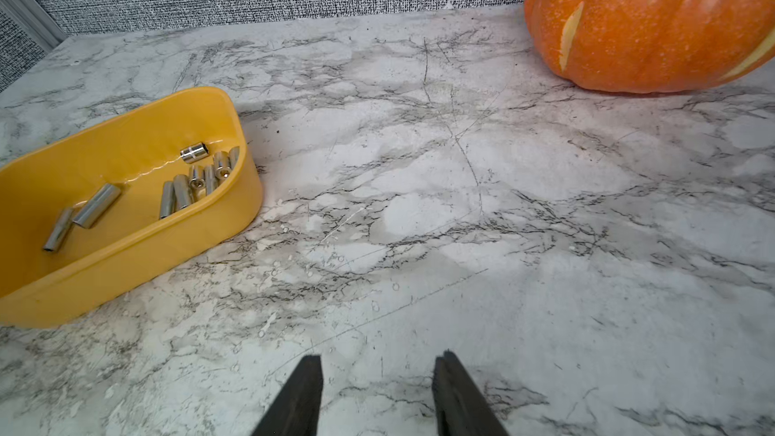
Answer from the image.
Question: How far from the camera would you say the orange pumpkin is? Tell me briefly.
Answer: 23.6 cm.

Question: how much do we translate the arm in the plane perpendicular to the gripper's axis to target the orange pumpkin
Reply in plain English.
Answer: 21.3 cm to the right and 10.5 cm up to line up with the orange pumpkin.

